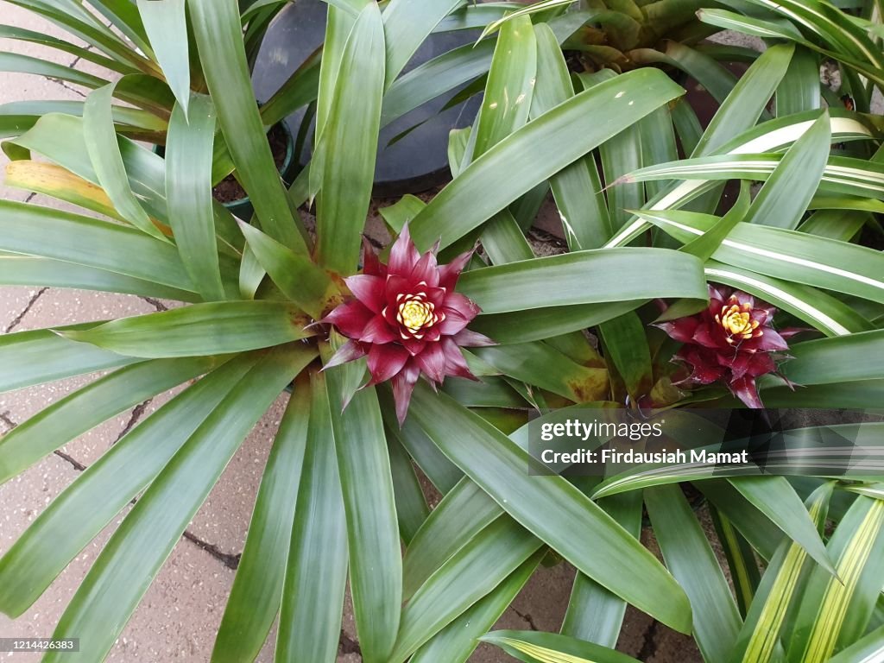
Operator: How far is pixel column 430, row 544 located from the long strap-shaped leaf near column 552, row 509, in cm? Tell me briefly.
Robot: roughly 10.3 centimeters
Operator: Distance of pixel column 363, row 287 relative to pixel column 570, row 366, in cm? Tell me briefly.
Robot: ~20.4 centimeters
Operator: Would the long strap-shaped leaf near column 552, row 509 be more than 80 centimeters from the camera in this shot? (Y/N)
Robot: N.
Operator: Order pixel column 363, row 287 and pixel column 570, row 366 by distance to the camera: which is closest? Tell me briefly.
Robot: That's pixel column 363, row 287.
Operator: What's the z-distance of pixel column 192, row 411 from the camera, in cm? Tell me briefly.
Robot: I'd estimate 62.0 centimeters.
